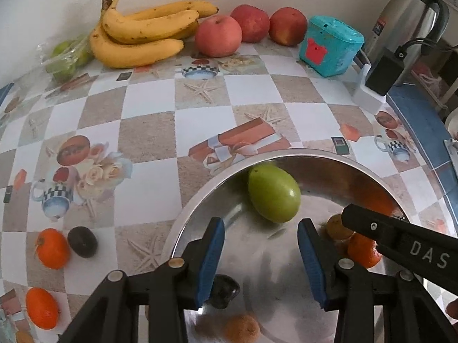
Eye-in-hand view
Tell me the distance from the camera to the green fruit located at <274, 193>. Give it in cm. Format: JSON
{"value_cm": 15.4}

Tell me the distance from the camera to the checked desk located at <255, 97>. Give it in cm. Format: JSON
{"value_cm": 25.8}

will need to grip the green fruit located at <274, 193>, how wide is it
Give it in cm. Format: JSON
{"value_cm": 3.9}

